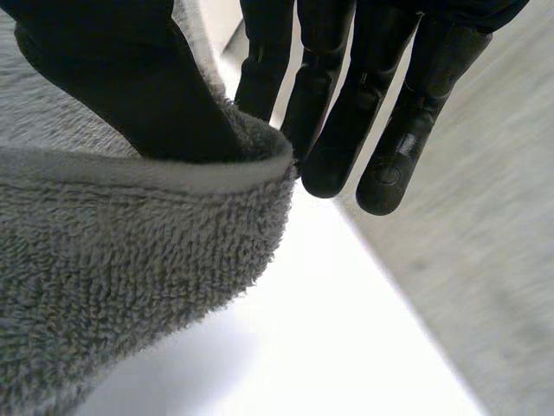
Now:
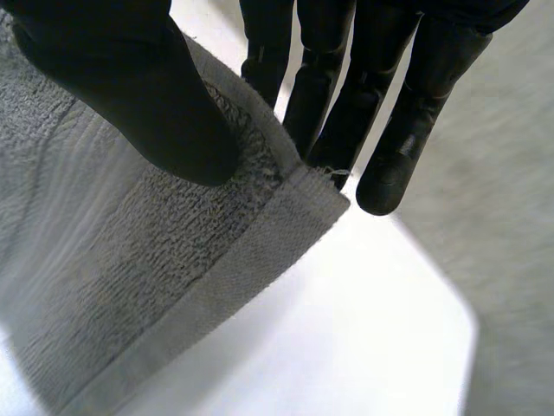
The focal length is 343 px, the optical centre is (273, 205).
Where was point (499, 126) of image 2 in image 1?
out of view
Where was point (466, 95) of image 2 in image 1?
[538, 258]
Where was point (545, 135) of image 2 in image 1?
out of view
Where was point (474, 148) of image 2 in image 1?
[549, 315]
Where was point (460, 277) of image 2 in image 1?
out of view
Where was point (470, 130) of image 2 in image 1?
[543, 294]
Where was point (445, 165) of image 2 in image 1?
[513, 326]
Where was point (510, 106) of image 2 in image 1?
out of view
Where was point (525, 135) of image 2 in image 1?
out of view
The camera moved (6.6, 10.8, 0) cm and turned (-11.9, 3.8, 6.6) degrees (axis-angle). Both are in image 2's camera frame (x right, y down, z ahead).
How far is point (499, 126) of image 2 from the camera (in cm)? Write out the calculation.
Same point in image 1: out of view, so can't triangulate
Depth: about 56.7 cm
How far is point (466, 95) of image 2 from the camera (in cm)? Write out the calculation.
Same point in image 1: (538, 258)
Lens distortion: small
Corrected for the turn = (538, 258) rotated by (11.9, -3.8, -6.6) degrees = (503, 158)
Parallax in y = 158 - 95 = 63 px
Pixels from centre = 158 - 205 = -47 px
Depth = (focal length * move down - pixels from centre * move ahead) / parallax = (343 * 10.8 - (-47) * 0) / 63 = (3704.4 - 0) / 63 = 3704.4 / 63 = 58.8 cm
